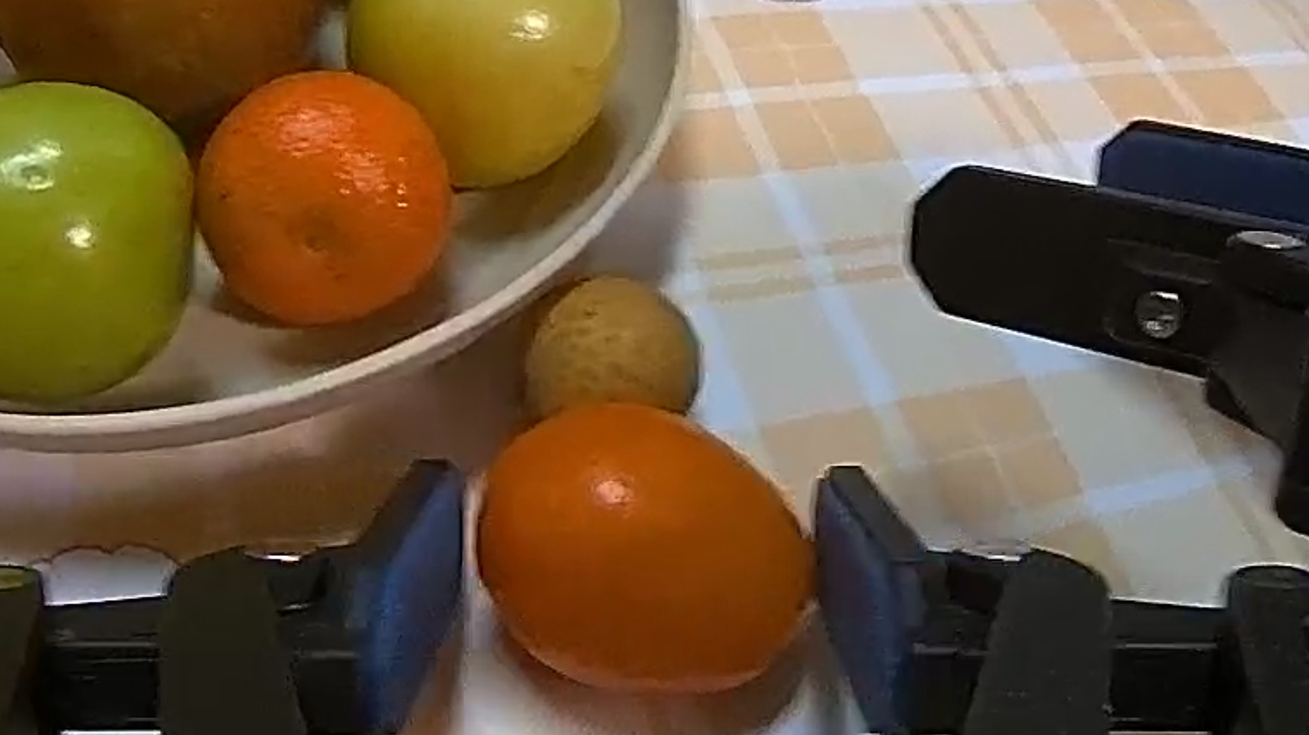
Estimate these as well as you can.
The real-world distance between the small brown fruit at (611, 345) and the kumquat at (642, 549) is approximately 0.044 m.
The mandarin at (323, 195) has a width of 0.037 m.
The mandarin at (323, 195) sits 0.178 m from the camera.
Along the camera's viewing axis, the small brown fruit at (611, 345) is 0.178 m out.
